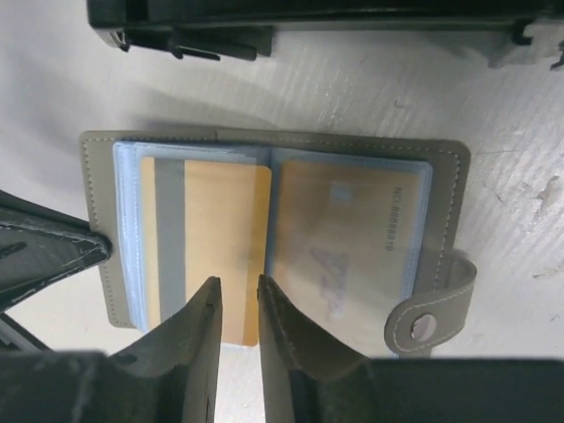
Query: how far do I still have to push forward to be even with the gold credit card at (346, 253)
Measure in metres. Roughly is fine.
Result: 0.02 metres
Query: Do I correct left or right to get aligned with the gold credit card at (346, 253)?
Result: Right
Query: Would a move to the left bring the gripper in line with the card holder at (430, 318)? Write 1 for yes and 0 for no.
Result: 0
